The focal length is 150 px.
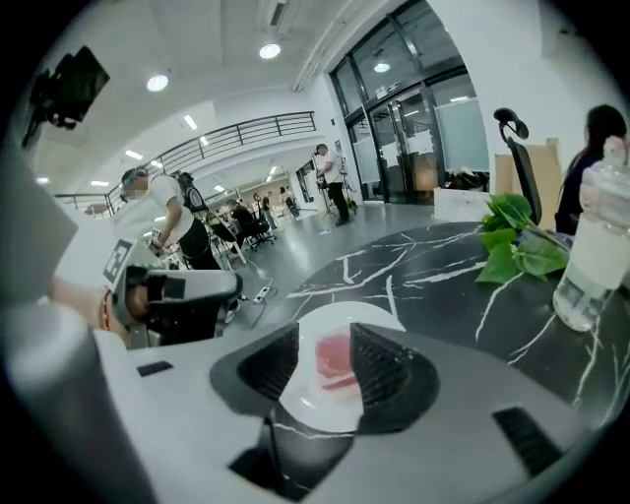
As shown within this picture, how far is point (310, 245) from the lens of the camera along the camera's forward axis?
265.4cm

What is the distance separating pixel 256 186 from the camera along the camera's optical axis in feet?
15.152

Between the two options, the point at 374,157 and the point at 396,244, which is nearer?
the point at 396,244

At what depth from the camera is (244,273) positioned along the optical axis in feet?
7.811

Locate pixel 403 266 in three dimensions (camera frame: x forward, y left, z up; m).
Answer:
(0.262, -0.161, -0.030)

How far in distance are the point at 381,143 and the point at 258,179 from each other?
395.7 centimetres

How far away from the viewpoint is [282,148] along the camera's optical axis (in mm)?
4041

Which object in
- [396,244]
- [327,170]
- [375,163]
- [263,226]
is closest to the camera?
[396,244]

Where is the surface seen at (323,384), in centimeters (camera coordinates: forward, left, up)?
(12.2, -0.5, -13.6)

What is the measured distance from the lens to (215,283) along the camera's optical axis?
0.424ft

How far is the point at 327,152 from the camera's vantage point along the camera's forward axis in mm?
2629

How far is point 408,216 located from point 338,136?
324.2 centimetres

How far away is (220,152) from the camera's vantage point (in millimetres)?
3451

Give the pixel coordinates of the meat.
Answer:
(336, 359)

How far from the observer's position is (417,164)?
2.645m

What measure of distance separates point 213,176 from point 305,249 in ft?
12.990

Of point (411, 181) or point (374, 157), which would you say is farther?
point (374, 157)

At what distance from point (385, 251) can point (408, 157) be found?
12.221ft
